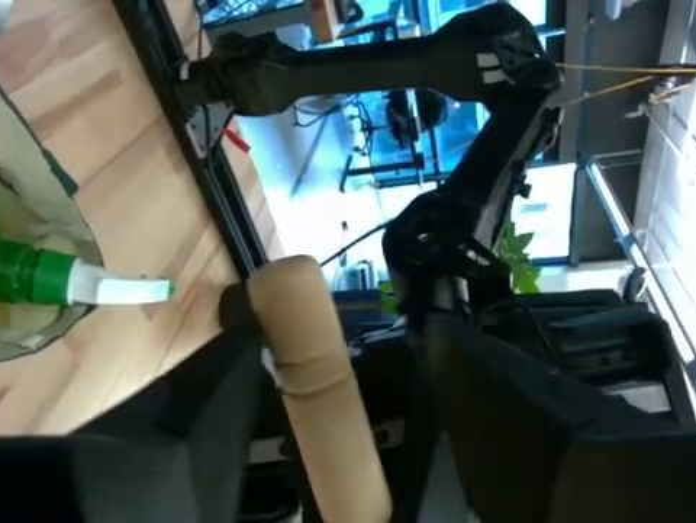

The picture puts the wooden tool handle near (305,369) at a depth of 0.10 m.
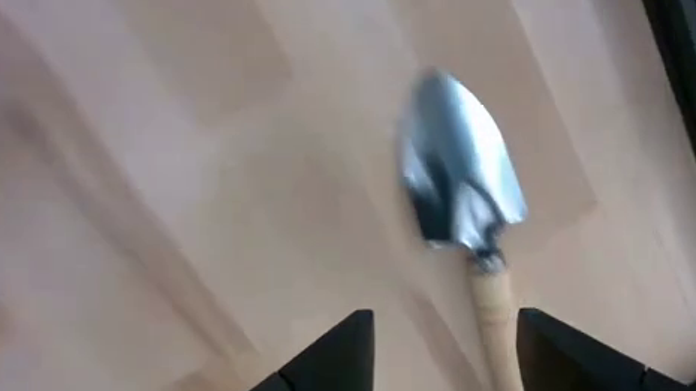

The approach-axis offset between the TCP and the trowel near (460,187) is 0.11 m.
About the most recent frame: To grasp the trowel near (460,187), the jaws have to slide right.
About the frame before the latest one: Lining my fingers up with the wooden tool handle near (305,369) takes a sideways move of 0.01 m left.
